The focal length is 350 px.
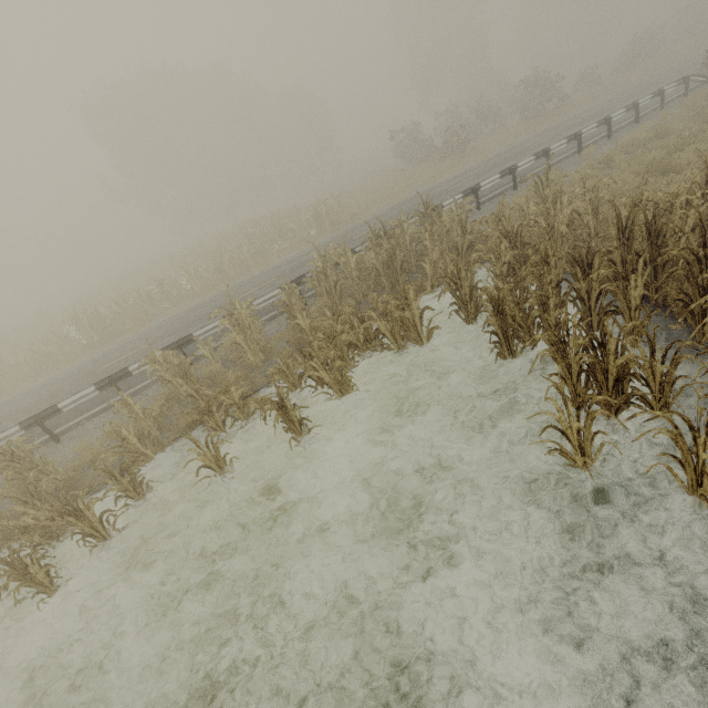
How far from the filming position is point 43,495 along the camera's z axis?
21.9 feet

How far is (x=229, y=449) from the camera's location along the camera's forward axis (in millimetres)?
8109

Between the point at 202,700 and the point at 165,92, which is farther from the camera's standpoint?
the point at 165,92

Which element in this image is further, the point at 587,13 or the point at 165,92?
the point at 587,13

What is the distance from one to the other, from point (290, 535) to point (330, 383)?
9.09 feet

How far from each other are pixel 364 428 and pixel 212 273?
775 inches

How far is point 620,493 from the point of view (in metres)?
4.20

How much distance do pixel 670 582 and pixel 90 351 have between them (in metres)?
21.8

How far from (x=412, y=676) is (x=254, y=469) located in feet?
15.1

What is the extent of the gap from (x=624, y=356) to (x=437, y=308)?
577 centimetres

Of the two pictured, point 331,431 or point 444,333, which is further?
point 444,333

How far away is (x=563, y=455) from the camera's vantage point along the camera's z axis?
446 cm

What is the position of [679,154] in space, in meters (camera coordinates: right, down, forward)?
(9.96, -6.10, 10.82)

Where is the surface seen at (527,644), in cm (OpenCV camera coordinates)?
(172, 289, 352)

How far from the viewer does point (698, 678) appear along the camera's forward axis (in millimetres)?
2895

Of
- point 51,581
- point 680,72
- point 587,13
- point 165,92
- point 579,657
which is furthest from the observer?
point 587,13

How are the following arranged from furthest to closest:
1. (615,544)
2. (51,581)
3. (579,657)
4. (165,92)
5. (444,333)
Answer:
(165,92), (444,333), (51,581), (615,544), (579,657)

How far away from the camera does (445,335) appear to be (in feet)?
27.8

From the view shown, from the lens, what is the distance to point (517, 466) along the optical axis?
5066mm
